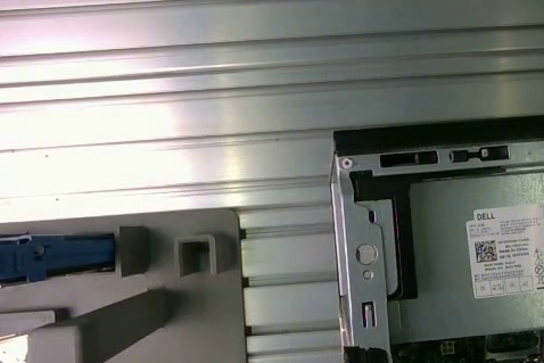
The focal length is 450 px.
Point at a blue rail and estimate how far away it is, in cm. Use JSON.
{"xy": [41, 255], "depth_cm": 24.3}
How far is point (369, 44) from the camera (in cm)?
38.4
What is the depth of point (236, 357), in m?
0.362
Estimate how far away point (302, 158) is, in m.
0.377
